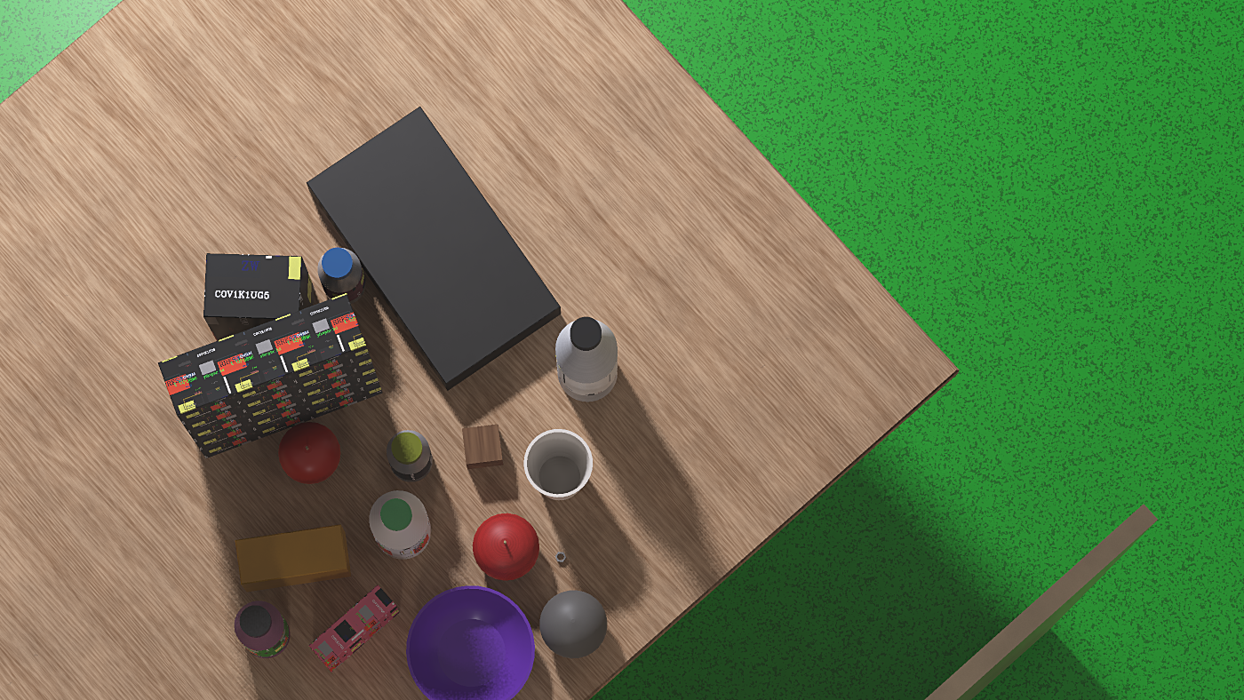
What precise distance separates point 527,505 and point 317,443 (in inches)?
8.62

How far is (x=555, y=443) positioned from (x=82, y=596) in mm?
494

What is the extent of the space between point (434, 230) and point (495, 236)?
0.201 feet

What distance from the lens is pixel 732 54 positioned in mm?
5081

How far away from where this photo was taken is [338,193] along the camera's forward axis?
418.7cm

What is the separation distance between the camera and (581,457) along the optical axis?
13.565ft

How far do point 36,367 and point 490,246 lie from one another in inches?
18.48

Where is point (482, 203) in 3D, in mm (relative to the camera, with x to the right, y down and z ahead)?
(-138, -145, 4186)

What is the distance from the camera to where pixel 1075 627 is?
4964 millimetres

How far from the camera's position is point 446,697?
162.46 inches

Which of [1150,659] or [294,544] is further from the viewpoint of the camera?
[1150,659]

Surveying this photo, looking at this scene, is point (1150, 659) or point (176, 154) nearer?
point (176, 154)

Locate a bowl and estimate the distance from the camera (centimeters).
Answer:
(470, 646), 415.1 centimeters

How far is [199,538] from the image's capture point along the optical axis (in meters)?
4.173

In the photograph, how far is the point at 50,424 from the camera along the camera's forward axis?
13.752ft

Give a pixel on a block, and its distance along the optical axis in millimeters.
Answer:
[292,558], 4102 millimeters

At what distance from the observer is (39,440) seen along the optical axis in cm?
418.9

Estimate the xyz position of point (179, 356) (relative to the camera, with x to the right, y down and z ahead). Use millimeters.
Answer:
(-412, 6, 3917)
